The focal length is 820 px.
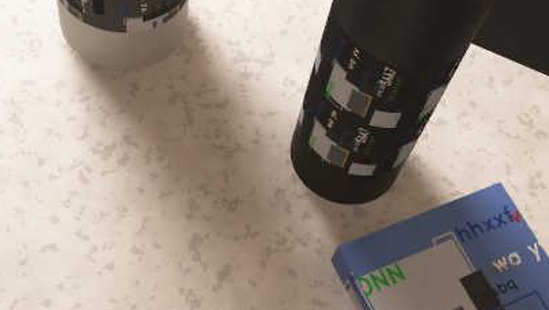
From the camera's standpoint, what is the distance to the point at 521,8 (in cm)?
175.9

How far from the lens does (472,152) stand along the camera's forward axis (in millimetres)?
571

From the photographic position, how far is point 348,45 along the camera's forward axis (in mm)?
417

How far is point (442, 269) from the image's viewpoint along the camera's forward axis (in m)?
0.497

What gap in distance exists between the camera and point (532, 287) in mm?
499

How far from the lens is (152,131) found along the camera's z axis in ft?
1.786

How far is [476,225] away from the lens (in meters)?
0.517

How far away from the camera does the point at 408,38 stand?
0.389 metres

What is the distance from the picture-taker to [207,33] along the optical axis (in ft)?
1.941
